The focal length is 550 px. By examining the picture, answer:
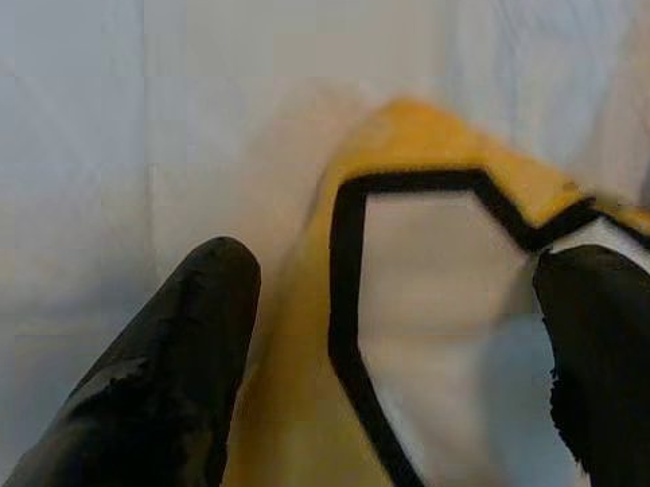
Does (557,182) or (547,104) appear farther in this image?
(547,104)

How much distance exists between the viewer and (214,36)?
0.385 feet

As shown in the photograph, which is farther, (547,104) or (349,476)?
(547,104)

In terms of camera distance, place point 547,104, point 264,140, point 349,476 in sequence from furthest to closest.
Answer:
1. point 547,104
2. point 264,140
3. point 349,476

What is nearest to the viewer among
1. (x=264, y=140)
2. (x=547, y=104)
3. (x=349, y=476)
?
(x=349, y=476)

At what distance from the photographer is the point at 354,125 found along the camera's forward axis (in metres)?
0.127

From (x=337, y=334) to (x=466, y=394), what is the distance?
1.06 inches

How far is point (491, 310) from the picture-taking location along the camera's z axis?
10.7cm

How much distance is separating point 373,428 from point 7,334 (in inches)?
2.55

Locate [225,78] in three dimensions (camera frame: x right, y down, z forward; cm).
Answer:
(-2.1, -3.5, 11.7)

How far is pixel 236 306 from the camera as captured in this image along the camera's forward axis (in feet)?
0.295

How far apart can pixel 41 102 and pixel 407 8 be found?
0.091m

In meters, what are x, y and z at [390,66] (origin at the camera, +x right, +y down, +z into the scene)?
(0.017, -0.045, 0.135)

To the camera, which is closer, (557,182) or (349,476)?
(349,476)

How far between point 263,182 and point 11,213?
4.6cm

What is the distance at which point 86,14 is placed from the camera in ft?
0.350

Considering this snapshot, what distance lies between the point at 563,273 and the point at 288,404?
0.179 feet

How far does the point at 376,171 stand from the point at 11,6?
0.246ft

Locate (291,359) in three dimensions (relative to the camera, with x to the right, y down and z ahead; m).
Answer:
(-0.006, 0.022, 0.106)

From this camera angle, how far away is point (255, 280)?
0.102 metres

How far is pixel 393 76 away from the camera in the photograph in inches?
5.32

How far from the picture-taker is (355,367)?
4.03 inches

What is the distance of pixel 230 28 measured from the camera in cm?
11.9
